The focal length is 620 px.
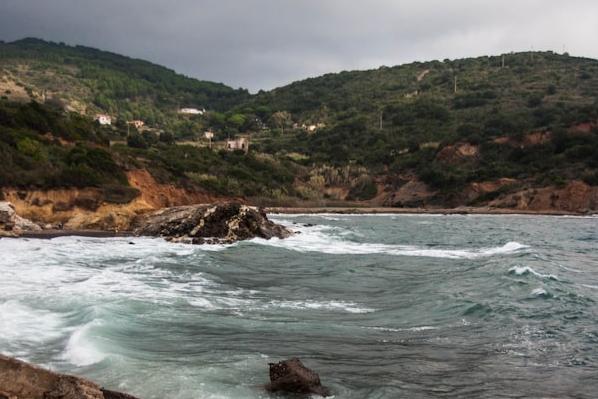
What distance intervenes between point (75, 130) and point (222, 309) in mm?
40630

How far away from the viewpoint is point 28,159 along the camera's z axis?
125ft

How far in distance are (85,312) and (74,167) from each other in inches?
1170

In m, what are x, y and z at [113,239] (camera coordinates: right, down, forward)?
(-9.40, 2.04, 31.11)

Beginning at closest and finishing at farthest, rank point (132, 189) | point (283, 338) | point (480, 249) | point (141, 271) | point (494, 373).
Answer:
point (494, 373) → point (283, 338) → point (141, 271) → point (480, 249) → point (132, 189)

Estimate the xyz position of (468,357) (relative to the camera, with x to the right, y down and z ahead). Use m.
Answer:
(2.90, 2.71, 10.60)

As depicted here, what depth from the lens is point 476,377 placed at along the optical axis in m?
9.38

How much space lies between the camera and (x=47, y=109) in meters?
52.2

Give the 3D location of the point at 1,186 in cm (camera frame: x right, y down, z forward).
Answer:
(-1673, -72, 3448)

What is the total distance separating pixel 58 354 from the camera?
9.48 metres

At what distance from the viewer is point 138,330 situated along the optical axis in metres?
11.5

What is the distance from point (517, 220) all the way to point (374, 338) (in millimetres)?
54729

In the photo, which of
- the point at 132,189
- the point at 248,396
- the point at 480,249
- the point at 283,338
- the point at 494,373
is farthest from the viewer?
the point at 132,189

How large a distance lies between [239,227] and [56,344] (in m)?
23.6

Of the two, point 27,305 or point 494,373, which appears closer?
point 494,373

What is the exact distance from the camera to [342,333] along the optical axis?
478 inches

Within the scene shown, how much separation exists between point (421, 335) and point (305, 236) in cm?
2589

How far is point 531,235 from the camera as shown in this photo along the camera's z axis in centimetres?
4207

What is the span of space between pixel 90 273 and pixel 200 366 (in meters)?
10.7

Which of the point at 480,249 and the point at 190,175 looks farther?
the point at 190,175

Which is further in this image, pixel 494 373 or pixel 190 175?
pixel 190 175

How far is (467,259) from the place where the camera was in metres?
27.0

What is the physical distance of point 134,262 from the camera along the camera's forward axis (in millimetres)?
22117
